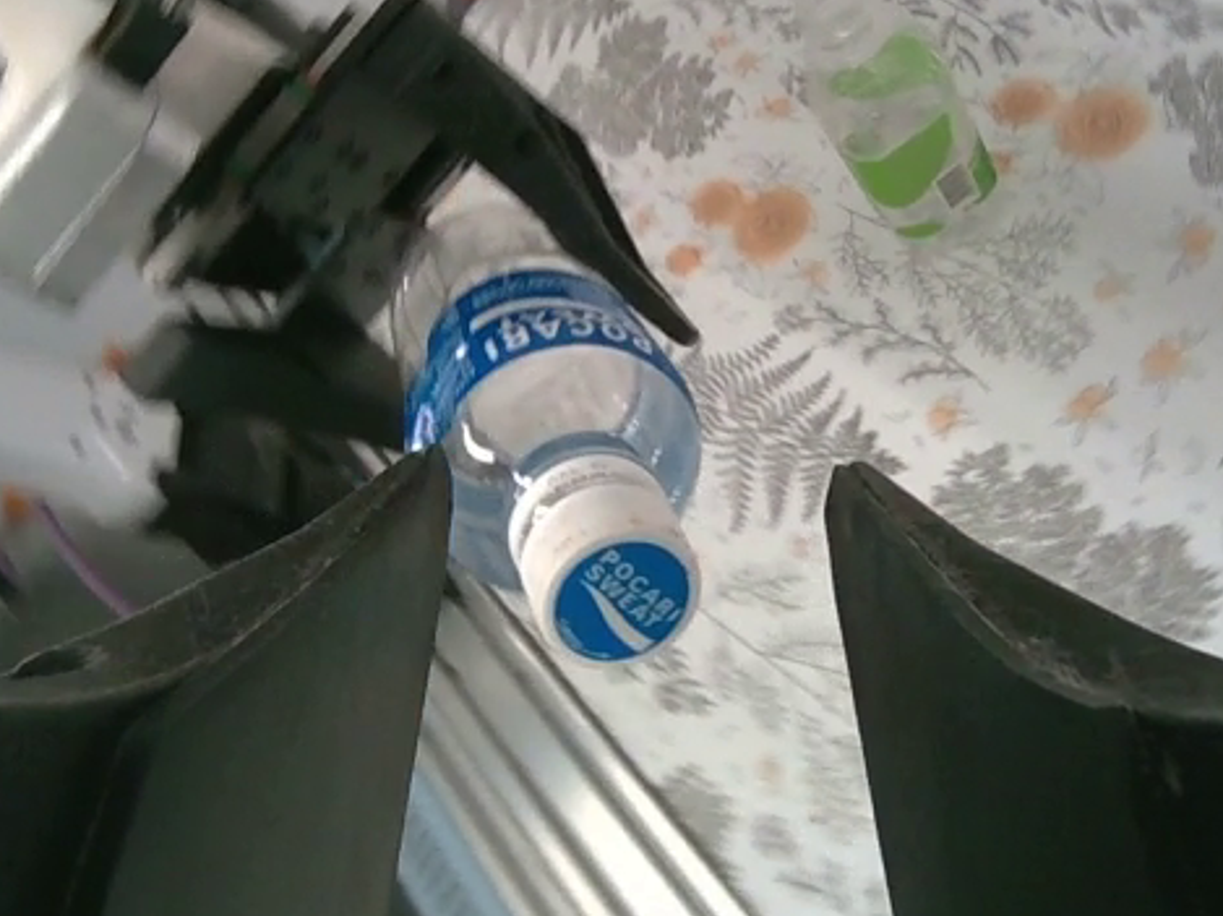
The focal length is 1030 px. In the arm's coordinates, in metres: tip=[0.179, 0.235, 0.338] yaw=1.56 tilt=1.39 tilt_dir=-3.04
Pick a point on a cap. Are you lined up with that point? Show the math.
Cap: pixel (608, 585)
Going straight down, the gripper lands at: (1069, 739)
Offset right in the image ≈ -0.018 m
Offset up in the image ≈ -0.009 m (measured in the arm's xy plane; from this camera angle, the point appears above the landing spot)
Image right, in the arm's axes = (cos(yaw), sin(yaw)) = (cos(1.56), sin(1.56)) = (0.011, 1.000)
Image up, in the arm's axes = (-sin(yaw), cos(yaw)) = (-1.000, 0.011)
Move = offset right × image right + offset up × image up = -0.018 × (0.011, 1.000) + (-0.009) × (-1.000, 0.011) = (0.009, -0.018) m
Target = tip + move = (0.179, 0.235) + (0.009, -0.018) = (0.188, 0.217) m
Length of the move = √(0.009² + (-0.018)²) = 0.02012 m
Lined up (within 0.02 m)? 0.02012 ≥ 0.02, so no
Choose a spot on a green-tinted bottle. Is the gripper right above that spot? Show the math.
Green-tinted bottle: pixel (906, 129)
Going straight down, the gripper lands at: (1069, 739)
Offset right in the image ≈ -0.005 m
Offset up in the image ≈ 0.228 m
Image right, in the arm's axes = (cos(yaw), sin(yaw)) = (cos(1.56), sin(1.56)) = (0.011, 1.000)
Image up, in the arm's axes = (-sin(yaw), cos(yaw)) = (-1.000, 0.011)
Move = offset right × image right + offset up × image up = -0.005 × (0.011, 1.000) + 0.228 × (-1.000, 0.011) = (-0.228, -0.002) m
Target = tip + move = (0.179, 0.235) + (-0.228, -0.002) = (-0.049, 0.233) m
Length of the move = √((-0.228)² + (-0.002)²) = 0.228 m
Lined up (within 0.02 m)? 0.228 ≥ 0.02, so no
